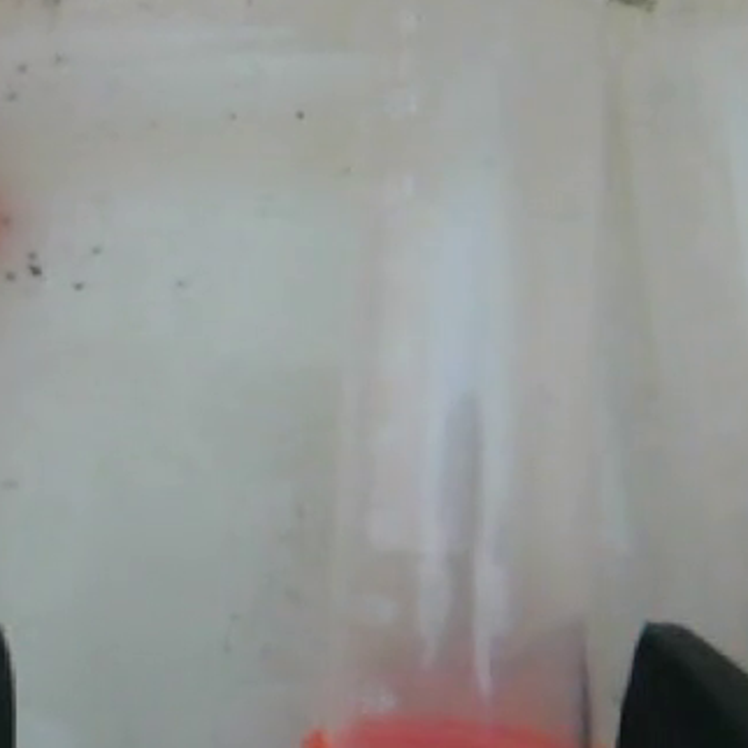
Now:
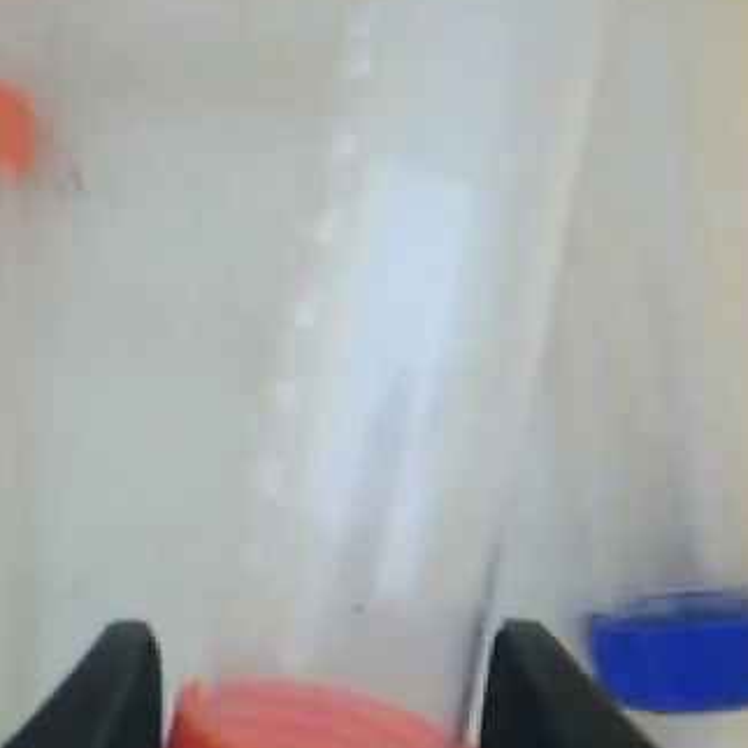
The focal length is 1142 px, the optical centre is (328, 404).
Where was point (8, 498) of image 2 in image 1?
out of view
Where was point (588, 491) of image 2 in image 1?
hidden
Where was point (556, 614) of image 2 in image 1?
out of view
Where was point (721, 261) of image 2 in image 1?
out of view
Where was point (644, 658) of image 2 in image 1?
out of view
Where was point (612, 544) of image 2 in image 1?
out of view
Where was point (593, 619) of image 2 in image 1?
out of view
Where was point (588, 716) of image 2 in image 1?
on the gripper
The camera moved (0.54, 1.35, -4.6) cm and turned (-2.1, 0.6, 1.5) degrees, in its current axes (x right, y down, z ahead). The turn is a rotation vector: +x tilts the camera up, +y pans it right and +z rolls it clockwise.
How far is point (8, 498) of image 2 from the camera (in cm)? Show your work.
Match in image 1: out of view, so can't triangulate
Depth by eye: about 19.0 cm
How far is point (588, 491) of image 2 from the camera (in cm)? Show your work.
Match in image 1: hidden, so can't triangulate
Depth by eye: about 18.6 cm
